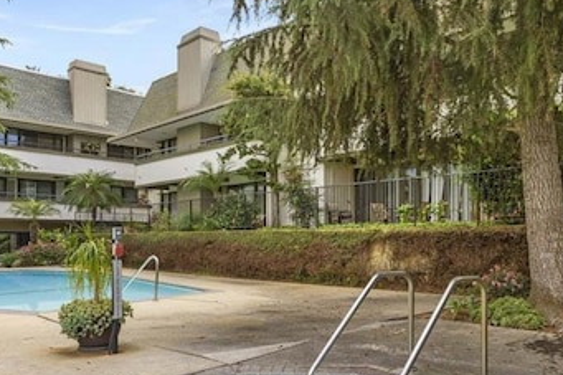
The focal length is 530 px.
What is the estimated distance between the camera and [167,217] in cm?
2282

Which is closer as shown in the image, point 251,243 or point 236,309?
point 236,309

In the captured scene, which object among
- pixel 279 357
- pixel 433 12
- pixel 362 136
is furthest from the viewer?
pixel 362 136

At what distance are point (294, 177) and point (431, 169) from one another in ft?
27.1

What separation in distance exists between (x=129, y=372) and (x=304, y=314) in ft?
13.3

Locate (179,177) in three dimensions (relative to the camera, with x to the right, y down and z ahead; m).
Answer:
(-4.62, -0.39, 24.69)

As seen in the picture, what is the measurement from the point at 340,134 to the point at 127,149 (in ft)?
101

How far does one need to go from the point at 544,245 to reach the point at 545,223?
0.31 meters

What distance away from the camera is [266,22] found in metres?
7.74

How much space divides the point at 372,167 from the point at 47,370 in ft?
18.3

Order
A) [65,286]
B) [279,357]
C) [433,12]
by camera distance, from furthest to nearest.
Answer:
1. [65,286]
2. [433,12]
3. [279,357]

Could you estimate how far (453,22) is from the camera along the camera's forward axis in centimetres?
624

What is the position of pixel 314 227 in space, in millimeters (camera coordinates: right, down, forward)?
(1030, 1245, 16313)

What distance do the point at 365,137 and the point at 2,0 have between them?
748 inches

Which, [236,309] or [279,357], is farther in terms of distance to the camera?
[236,309]

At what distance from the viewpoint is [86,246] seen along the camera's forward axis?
6.20 m

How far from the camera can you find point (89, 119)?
33.7 m

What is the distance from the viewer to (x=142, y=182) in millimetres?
27362

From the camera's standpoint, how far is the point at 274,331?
7226 mm

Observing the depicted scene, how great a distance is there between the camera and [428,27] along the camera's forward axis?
6.53 metres

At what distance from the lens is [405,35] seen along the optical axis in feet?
20.8

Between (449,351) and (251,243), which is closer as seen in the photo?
(449,351)

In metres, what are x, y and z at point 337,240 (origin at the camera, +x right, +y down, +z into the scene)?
(1.44, 1.37, 13.47)
